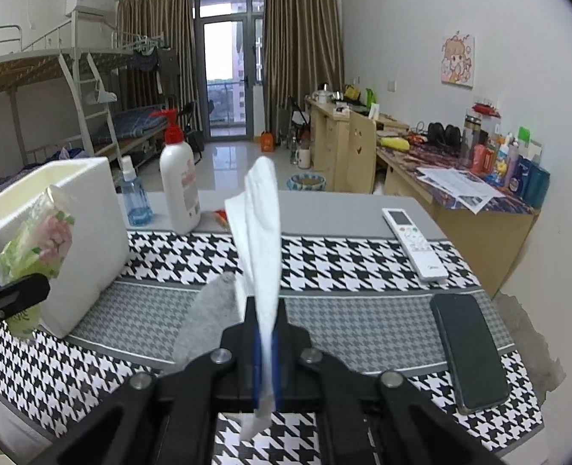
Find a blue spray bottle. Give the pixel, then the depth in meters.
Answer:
[134, 199], 0.402 meters

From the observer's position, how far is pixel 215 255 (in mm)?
365

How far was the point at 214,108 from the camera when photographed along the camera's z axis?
140.35 inches

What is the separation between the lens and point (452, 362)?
0.208 meters

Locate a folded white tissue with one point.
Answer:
[264,241]

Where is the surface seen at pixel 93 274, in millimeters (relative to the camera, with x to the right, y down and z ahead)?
(-241, 53, 262)

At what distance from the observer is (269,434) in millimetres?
168

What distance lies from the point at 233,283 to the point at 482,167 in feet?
3.501

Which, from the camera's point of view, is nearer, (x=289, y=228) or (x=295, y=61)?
(x=289, y=228)

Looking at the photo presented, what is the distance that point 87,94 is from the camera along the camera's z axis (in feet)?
4.758

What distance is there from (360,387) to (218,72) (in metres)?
4.127

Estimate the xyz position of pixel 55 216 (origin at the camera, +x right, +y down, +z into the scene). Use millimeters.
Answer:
(-120, -9, 97)

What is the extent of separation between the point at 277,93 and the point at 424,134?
2.657 metres

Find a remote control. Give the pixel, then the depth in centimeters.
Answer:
(413,241), 37.7 centimeters

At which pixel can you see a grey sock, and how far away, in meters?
[209, 313], 0.262 meters

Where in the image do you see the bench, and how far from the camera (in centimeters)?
[349,318], 27.9 centimeters

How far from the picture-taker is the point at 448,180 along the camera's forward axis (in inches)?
27.07

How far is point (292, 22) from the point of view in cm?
273.2

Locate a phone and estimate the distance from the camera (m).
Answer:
(468, 352), 0.215 m

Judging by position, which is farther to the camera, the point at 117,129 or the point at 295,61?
the point at 295,61

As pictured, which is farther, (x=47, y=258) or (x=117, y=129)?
(x=117, y=129)

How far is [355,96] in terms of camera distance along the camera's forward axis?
8.420ft

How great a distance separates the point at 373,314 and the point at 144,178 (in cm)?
289.3
